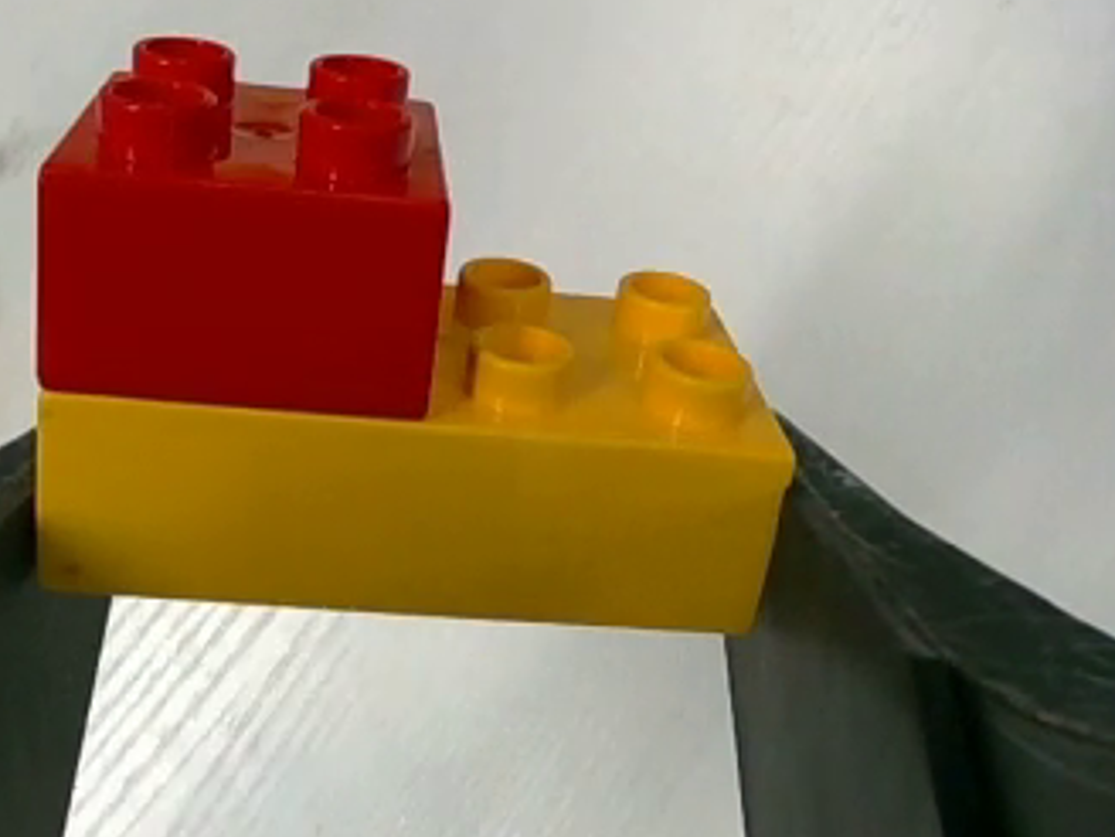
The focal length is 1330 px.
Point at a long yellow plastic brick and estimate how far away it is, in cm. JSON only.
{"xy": [589, 474], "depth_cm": 11.2}
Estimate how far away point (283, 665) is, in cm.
31.5
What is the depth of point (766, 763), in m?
0.115
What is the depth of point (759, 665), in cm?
11.7
